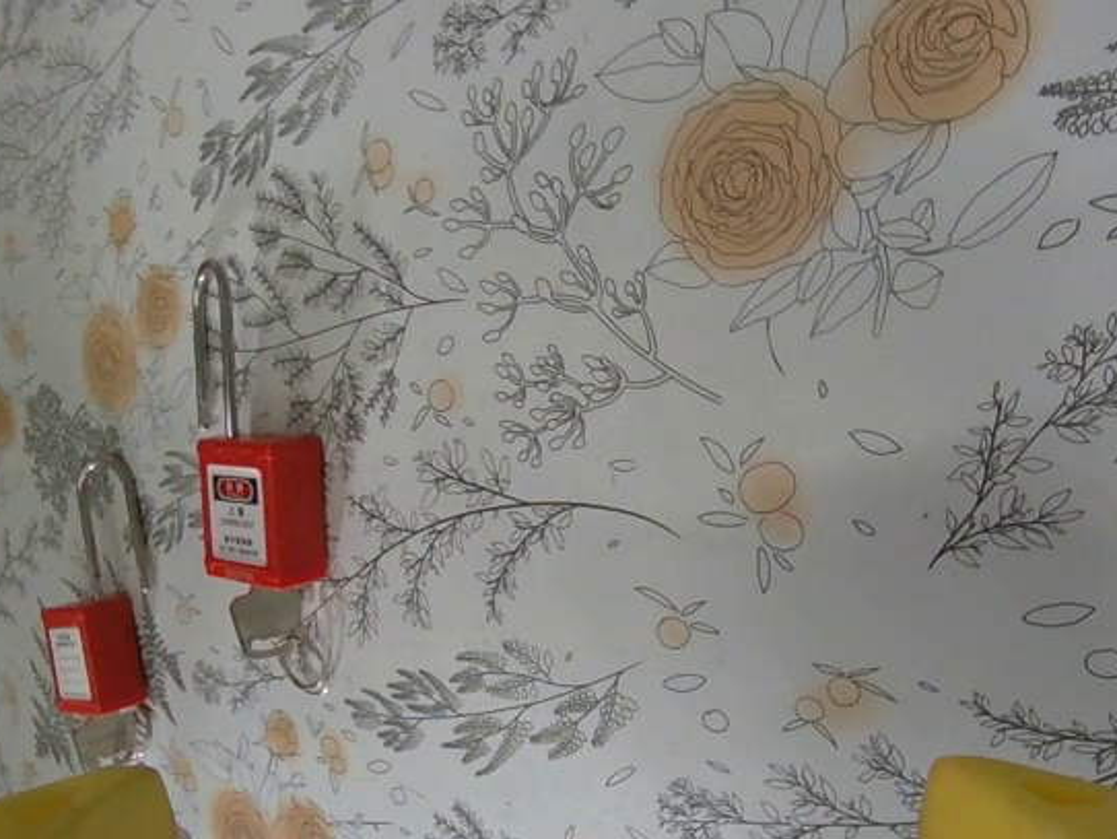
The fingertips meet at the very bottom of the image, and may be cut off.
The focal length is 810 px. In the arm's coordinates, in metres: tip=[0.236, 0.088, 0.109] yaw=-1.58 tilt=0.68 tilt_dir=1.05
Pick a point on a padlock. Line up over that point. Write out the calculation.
Padlock: at (264, 483)
Spot straight below the gripper: (807, 609)
Offset right in the picture ≈ -0.153 m
Offset up in the picture ≈ 0.023 m
Picture right, in the arm's axes = (cos(yaw), sin(yaw)) = (cos(-1.58), sin(-1.58)) = (-0.009, -1.000)
Picture up, in the arm's axes = (-sin(yaw), cos(yaw)) = (1.000, -0.009)
Move = offset right × picture right + offset up × picture up = -0.153 × (-0.009, -1.000) + 0.023 × (1.000, -0.009) = (0.024, 0.153) m
New position = tip + move = (0.236, 0.088) + (0.024, 0.153) = (0.260, 0.241) m
Length of the move = √(0.024² + 0.153²) = 0.155 m
Lined up to begin with (within 0.02 m)? 0.155 ≥ 0.02, so no
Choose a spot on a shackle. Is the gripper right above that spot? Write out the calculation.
Shackle: at (209, 279)
Spot straight below the gripper: (807, 609)
Offset right in the picture ≈ -0.202 m
Offset up in the picture ≈ 0.088 m
Picture right, in the arm's axes = (cos(yaw), sin(yaw)) = (cos(-1.58), sin(-1.58)) = (-0.009, -1.000)
Picture up, in the arm's axes = (-sin(yaw), cos(yaw)) = (1.000, -0.009)
Move = offset right × picture right + offset up × picture up = -0.202 × (-0.009, -1.000) + 0.088 × (1.000, -0.009) = (0.090, 0.201) m
New position = tip + move = (0.236, 0.088) + (0.090, 0.201) = (0.326, 0.289) m
Length of the move = √(0.090² + 0.201²) = 0.220 m
Lined up (within 0.02 m)? 0.220 ≥ 0.02, so no
